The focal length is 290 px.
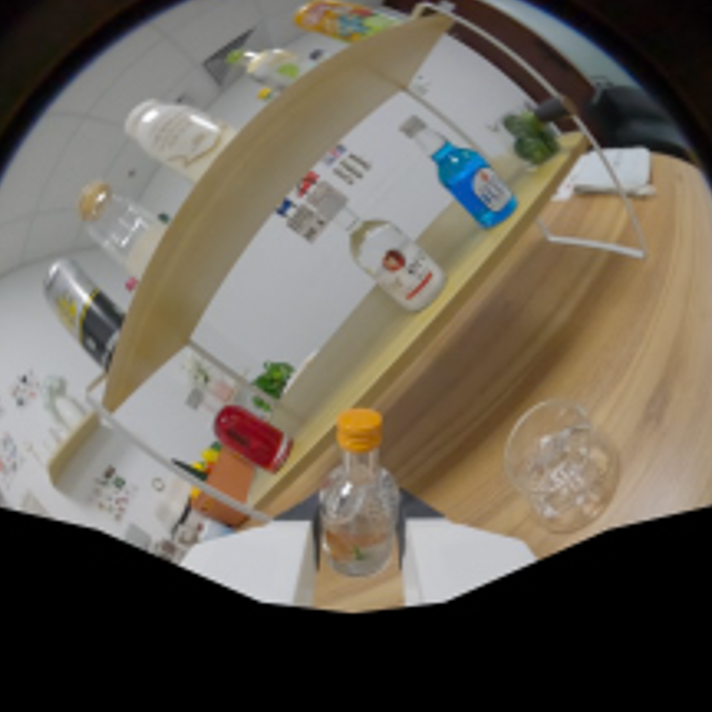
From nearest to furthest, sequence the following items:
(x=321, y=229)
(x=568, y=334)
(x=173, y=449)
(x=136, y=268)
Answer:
(x=136, y=268) < (x=568, y=334) < (x=173, y=449) < (x=321, y=229)

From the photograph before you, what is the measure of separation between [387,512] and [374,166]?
2095 mm

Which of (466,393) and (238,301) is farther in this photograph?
(238,301)

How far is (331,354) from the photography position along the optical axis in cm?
32.5

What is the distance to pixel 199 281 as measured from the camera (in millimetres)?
247

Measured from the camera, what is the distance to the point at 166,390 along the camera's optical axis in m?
1.19

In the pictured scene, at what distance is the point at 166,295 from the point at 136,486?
3.157 ft

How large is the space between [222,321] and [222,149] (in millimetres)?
2090

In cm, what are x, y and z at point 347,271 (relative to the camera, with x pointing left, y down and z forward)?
(5.7, -58.9, 195.9)

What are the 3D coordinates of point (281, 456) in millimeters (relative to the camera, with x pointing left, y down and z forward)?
(63, 86, 229)

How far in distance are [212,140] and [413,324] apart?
7.58 inches

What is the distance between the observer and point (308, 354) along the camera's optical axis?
215.8 centimetres

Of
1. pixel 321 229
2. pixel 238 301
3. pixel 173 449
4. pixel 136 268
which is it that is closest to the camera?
pixel 136 268

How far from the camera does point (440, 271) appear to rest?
18.8 cm

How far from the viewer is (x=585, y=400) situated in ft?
0.63

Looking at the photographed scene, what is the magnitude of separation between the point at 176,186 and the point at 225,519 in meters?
2.21

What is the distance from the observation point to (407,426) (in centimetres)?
40.2

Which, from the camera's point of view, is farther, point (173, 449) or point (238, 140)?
point (173, 449)

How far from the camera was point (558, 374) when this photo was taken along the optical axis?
0.24 metres

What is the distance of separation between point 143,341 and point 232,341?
201.7cm

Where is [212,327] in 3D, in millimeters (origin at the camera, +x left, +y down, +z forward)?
(1083, -211, 1985)

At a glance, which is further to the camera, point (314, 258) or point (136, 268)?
point (314, 258)

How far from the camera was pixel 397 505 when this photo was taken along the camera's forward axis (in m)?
0.10
